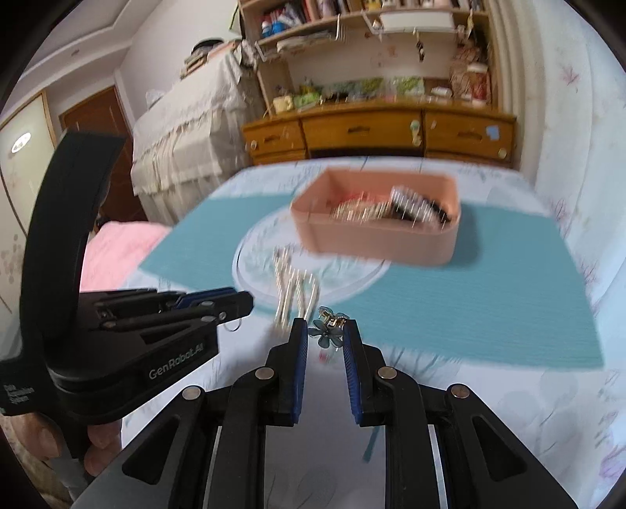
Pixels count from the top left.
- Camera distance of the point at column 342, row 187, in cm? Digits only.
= 33.3
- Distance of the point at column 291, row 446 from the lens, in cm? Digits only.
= 12.5
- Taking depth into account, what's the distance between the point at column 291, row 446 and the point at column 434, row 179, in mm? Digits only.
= 314
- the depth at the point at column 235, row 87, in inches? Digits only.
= 37.3
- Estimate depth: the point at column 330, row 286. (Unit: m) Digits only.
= 0.223
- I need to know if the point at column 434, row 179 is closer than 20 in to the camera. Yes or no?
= yes
